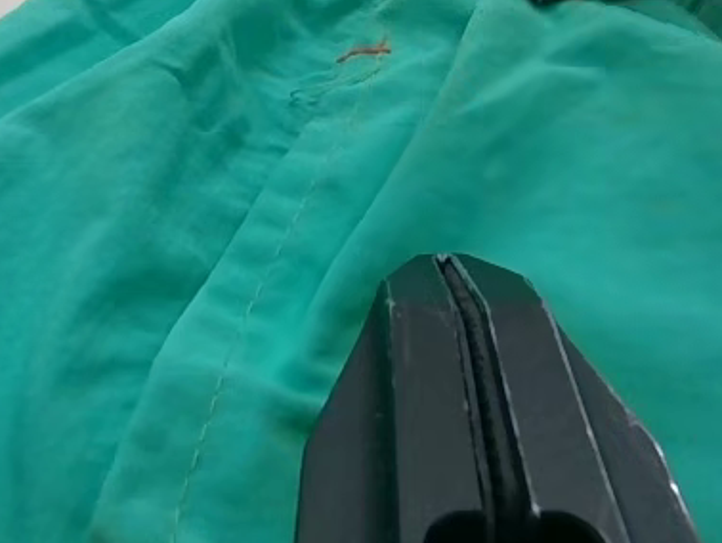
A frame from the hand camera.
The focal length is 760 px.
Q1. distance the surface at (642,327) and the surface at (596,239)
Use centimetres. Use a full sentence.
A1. The real-world distance between the surface at (642,327) and the surface at (596,239) is approximately 1.6 cm.

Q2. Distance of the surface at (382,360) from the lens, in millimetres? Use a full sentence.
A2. From the viewpoint of this photo, the surface at (382,360) is 71 mm away.

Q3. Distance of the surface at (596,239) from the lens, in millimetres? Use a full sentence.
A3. Measured from the camera, the surface at (596,239) is 102 mm away.

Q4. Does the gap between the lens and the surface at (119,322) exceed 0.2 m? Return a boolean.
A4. false

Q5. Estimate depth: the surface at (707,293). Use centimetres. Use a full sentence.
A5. From the lens, the surface at (707,293) is about 9.3 cm away.

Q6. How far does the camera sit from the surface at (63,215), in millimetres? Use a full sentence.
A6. The surface at (63,215) appears at a camera distance of 101 mm.

